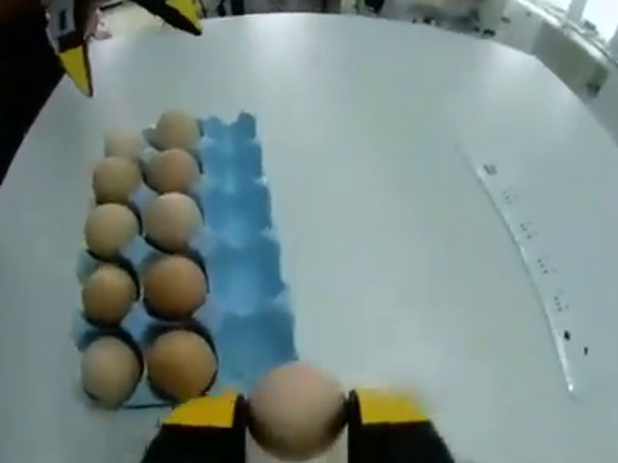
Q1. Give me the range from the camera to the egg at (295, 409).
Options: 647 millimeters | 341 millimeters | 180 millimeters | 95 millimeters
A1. 95 millimeters

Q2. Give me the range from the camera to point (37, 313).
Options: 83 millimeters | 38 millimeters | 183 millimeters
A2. 183 millimeters

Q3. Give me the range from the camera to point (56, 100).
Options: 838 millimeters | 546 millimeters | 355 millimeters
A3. 355 millimeters

